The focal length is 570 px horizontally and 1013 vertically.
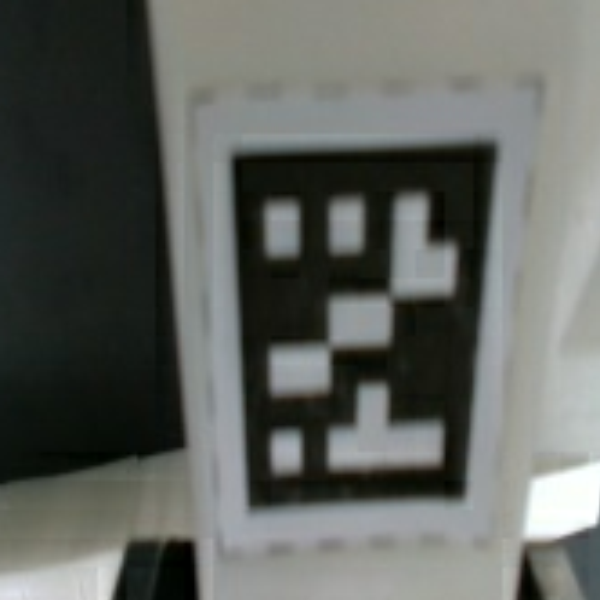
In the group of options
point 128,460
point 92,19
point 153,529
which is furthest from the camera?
point 128,460

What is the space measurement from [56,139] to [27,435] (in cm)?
7.0

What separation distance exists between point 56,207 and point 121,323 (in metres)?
0.032

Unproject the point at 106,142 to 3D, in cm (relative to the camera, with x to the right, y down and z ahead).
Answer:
(-6.6, -3.0, 19.4)

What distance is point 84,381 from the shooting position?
0.714ft

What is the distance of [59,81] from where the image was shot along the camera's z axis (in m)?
0.187

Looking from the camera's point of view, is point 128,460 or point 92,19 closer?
point 92,19

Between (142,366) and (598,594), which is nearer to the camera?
(142,366)

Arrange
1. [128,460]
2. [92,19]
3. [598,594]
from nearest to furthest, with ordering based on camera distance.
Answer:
[92,19] → [128,460] → [598,594]

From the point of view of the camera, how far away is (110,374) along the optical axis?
217 millimetres

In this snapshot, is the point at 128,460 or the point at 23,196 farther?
the point at 128,460

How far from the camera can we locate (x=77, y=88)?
18.8 centimetres

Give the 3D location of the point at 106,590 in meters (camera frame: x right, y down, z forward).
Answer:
(-0.068, 0.057, 0.204)

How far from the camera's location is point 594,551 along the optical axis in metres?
0.249

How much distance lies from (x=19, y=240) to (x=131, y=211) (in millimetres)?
39

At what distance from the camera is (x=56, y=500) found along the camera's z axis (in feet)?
0.719

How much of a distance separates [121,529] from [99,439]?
0.027 metres

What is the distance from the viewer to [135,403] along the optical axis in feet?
0.725

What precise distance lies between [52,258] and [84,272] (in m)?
0.011

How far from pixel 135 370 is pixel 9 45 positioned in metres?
0.076

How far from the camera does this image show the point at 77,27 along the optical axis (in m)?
0.183

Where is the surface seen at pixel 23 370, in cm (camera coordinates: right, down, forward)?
(-10.3, 1.5, 21.5)

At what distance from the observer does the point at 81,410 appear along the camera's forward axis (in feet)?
0.724
